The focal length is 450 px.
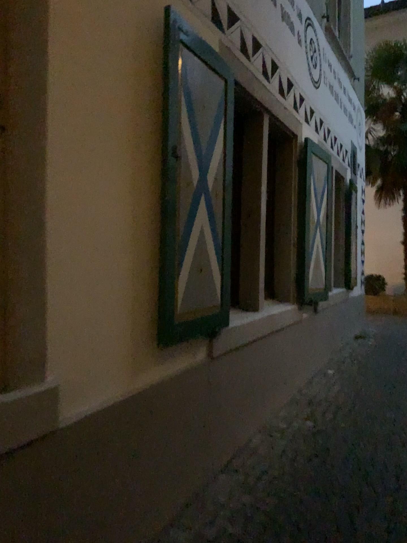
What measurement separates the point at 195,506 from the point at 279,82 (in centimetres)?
311

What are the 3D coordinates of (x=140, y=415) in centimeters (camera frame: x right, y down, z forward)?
(-28, 66, 199)

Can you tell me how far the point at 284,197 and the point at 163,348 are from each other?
2.50 meters

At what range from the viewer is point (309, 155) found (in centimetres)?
418

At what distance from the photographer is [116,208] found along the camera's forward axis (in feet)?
6.08

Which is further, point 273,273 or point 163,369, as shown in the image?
point 273,273

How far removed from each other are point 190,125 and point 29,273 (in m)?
1.20

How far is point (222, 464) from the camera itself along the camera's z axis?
8.96ft

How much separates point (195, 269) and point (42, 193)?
3.35 feet

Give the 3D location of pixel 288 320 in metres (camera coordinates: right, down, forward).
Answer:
(0.73, 0.46, 3.84)

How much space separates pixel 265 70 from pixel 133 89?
1.68 m

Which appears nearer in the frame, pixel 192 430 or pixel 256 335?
pixel 192 430

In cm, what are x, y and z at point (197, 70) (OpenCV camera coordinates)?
(-3, -99, 229)

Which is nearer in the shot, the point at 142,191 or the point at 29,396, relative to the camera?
the point at 29,396

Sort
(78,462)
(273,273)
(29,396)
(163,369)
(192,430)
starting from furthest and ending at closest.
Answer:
(273,273), (192,430), (163,369), (78,462), (29,396)

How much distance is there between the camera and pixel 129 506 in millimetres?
1922

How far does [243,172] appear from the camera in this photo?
3490mm

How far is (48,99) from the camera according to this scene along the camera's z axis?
1.52 meters

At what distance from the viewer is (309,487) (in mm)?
2525

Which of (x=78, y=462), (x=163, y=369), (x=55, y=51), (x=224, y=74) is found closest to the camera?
(x=55, y=51)

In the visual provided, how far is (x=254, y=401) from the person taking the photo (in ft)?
10.5

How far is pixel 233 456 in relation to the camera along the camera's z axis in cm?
284

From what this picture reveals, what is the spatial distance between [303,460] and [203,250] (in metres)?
1.51
